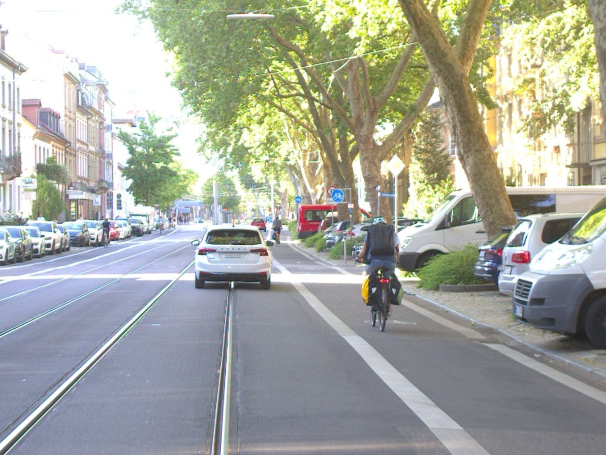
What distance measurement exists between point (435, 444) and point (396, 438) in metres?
0.30

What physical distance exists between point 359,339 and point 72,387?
21.2 feet

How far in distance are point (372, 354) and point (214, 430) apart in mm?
6802

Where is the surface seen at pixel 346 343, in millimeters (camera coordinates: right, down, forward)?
(550, 1443, 19385)

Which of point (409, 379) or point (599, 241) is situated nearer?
point (409, 379)

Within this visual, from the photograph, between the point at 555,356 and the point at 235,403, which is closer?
the point at 235,403

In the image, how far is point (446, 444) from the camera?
34.9ft

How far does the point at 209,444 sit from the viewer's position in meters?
10.4

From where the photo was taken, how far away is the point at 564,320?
18518 millimetres

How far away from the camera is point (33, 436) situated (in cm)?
1103

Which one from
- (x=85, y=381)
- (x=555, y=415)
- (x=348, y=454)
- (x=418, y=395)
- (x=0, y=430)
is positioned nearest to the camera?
(x=348, y=454)

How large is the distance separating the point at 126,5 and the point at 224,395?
47.5m

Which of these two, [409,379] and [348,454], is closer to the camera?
[348,454]

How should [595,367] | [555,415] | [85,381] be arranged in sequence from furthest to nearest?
[595,367], [85,381], [555,415]

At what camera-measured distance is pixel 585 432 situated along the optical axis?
11639 millimetres

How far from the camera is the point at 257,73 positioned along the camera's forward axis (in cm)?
7114

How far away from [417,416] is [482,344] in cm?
789

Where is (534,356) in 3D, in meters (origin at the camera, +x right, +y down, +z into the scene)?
(2.77, 1.54, 18.62)

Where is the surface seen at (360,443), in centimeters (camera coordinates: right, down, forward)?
(39, 146, 1047)

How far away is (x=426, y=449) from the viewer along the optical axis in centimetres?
1031

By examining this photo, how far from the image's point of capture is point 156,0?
5941 cm

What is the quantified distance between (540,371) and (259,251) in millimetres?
17209

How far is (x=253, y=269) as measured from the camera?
33587 mm
